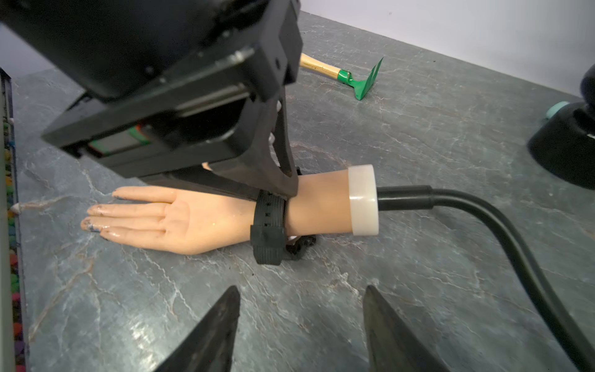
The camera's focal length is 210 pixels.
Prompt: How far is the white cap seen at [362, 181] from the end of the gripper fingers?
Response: 3.1 in

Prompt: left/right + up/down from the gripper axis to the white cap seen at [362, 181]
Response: 1.6 in right and 1.0 in up

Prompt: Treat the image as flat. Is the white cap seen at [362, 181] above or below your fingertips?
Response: above

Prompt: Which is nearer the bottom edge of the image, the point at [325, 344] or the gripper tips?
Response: the point at [325, 344]

